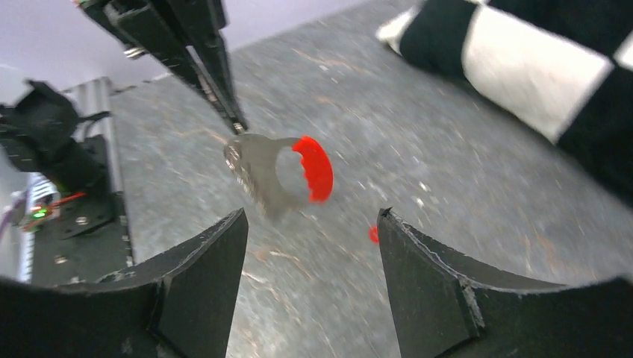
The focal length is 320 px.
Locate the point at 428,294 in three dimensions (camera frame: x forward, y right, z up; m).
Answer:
(0.083, 0.029, -0.030)

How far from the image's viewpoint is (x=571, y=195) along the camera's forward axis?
1.205ft

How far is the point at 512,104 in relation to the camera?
41.0cm

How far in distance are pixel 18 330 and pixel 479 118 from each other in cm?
51.5

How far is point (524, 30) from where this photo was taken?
0.347 m

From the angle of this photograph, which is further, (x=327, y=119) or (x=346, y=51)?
(x=346, y=51)

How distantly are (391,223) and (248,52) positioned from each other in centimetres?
63.2

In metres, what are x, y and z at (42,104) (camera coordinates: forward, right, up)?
(0.374, -0.319, 0.089)

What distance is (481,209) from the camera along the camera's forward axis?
370 millimetres

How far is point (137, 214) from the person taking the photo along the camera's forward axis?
1.400 ft

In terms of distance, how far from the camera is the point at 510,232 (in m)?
0.348

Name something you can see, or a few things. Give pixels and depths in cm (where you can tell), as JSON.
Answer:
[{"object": "ring", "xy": [267, 142]}, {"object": "key", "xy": [254, 176], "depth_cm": 24.2}]

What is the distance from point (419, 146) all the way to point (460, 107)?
0.353 feet

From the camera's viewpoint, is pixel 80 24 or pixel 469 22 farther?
pixel 80 24

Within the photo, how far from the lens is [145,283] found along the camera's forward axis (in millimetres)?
67

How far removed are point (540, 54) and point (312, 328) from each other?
0.369 m

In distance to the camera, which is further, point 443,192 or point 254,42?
point 254,42

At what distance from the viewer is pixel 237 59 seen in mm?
653
